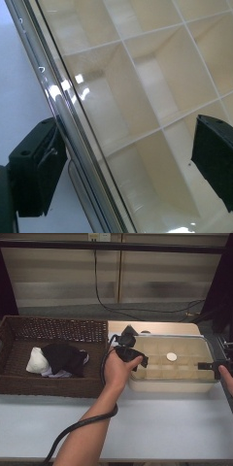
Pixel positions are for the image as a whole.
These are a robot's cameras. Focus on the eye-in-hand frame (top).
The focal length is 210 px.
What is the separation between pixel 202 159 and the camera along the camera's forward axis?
9.3 centimetres

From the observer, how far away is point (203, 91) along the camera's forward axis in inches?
6.75

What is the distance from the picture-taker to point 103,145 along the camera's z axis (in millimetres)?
168

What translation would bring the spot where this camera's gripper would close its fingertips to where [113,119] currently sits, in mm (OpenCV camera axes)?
(-8, -5, 61)

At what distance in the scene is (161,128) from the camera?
0.140m

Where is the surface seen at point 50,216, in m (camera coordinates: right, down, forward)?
(-0.046, 0.070, 0.146)

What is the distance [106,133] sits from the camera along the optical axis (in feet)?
0.559

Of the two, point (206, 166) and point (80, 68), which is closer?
point (206, 166)

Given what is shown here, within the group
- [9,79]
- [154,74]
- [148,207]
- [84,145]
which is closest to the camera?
[84,145]

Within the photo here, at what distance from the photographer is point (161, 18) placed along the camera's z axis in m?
0.182

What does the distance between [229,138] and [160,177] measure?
94 millimetres

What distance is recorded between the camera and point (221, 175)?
8.0 centimetres

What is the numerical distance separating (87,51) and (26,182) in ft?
0.293

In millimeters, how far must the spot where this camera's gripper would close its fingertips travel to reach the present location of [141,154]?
66

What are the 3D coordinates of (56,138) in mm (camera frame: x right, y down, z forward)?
(-24, 9, 82)

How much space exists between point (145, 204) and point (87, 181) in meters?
0.108

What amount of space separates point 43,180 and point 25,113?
0.094 meters

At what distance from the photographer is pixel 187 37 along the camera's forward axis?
16.3 cm

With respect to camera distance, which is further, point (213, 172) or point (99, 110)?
point (99, 110)

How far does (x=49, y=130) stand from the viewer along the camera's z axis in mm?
82

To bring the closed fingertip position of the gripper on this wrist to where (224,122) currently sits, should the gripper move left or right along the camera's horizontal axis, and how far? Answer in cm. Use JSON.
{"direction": "right", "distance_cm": 4.0}

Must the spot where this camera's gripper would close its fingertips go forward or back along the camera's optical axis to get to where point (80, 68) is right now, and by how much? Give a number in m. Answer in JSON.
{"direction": "forward", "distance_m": 0.040}

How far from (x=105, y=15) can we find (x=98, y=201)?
15.2 centimetres

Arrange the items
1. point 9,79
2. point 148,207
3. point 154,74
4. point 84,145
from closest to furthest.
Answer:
point 84,145 → point 9,79 → point 148,207 → point 154,74

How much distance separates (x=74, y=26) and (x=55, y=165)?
0.441ft

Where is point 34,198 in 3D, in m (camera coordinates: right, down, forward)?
(-0.027, 0.027, 0.069)
